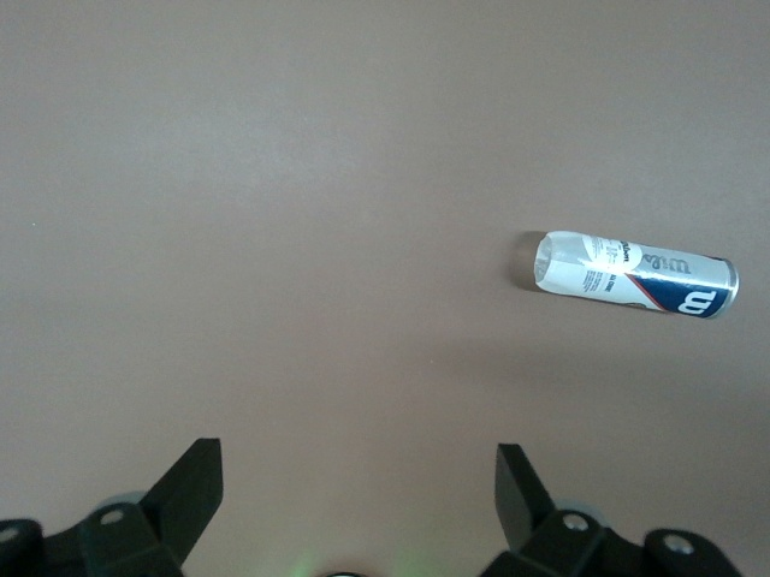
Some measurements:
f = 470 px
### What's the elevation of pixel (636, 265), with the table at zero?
69 millimetres

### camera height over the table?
601 millimetres

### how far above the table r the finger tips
451 millimetres

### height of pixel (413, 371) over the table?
0 millimetres

